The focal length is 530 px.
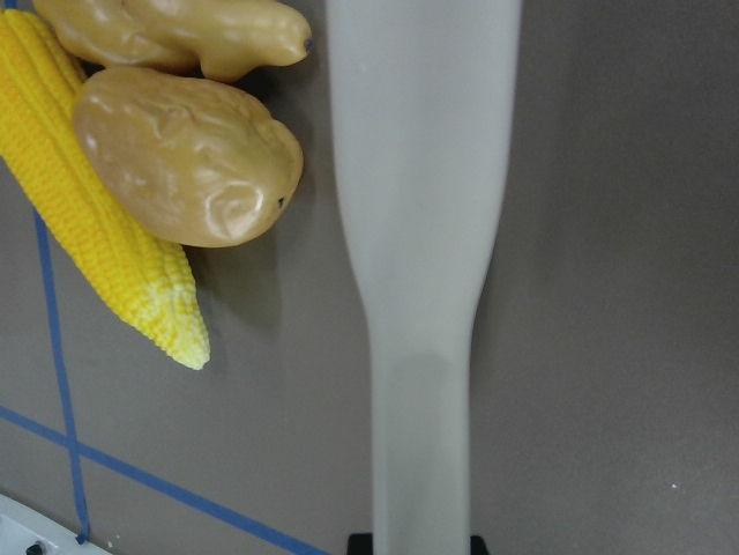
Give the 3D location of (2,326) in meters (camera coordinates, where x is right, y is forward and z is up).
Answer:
(-0.252, 0.364, -0.035)

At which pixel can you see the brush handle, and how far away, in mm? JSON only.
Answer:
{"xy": [420, 231], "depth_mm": 147}

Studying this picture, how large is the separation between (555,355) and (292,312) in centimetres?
11.6

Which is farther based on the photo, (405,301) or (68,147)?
(68,147)

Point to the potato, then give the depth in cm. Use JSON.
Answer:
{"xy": [191, 157], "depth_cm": 18.6}

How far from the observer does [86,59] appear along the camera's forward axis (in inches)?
9.24

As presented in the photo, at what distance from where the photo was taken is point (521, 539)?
8.66 inches

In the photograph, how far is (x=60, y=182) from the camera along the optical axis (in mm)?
230

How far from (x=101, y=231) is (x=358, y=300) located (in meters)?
0.12

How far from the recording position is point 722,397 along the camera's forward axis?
173mm

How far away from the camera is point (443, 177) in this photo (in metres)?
0.14

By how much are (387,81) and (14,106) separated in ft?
0.61

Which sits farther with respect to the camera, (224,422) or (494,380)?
(224,422)

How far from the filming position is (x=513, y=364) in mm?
203

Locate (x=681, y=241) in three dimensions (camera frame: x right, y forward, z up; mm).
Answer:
(97, 167, 11)

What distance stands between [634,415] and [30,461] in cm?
41.0

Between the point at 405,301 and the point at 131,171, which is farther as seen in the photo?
the point at 131,171

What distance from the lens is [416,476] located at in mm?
159

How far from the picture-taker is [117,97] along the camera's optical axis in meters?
0.19
